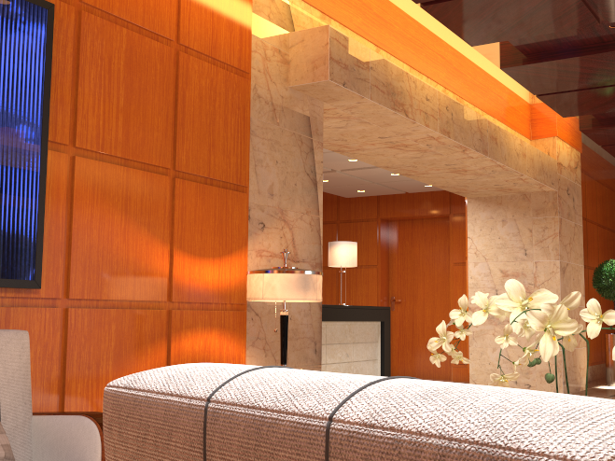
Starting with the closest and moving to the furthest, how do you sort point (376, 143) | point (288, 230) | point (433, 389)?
1. point (433, 389)
2. point (288, 230)
3. point (376, 143)

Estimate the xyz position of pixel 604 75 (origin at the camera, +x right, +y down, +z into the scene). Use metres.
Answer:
(2.78, -1.46, 7.72)

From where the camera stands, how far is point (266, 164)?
234 inches

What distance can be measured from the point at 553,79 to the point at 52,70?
17.1ft

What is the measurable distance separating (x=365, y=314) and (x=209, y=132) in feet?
17.9

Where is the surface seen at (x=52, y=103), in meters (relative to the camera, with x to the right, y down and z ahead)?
(-1.31, -0.66, 4.24)

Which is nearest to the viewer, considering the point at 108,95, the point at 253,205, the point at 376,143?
the point at 108,95

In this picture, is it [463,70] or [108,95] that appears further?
[463,70]

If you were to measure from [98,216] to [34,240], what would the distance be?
0.49m

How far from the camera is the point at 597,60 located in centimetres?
728

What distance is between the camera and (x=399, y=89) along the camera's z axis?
23.3ft

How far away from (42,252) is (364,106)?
136 inches

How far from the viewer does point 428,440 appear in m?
0.47

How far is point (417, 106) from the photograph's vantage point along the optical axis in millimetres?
7399

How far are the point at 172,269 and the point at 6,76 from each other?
1.55 metres

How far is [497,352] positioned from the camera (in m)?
11.5

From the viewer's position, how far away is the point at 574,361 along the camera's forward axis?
37.8ft

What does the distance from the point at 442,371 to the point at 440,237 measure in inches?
87.5

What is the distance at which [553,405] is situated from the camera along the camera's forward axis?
0.46m

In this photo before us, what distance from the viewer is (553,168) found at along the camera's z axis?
36.6 feet

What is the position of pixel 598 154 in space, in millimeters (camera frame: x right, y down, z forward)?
(5323, -1392, 15107)

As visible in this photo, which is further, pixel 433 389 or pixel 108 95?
pixel 108 95

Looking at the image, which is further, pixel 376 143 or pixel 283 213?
pixel 376 143
